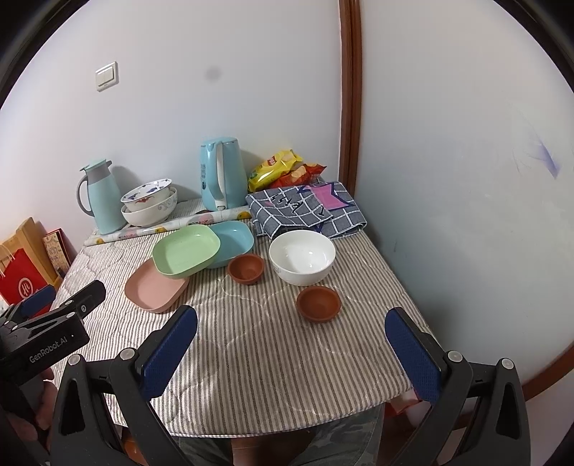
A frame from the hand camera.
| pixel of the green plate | (186, 250) |
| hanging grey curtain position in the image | no hanging grey curtain visible |
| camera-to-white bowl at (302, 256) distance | 0.452 m |
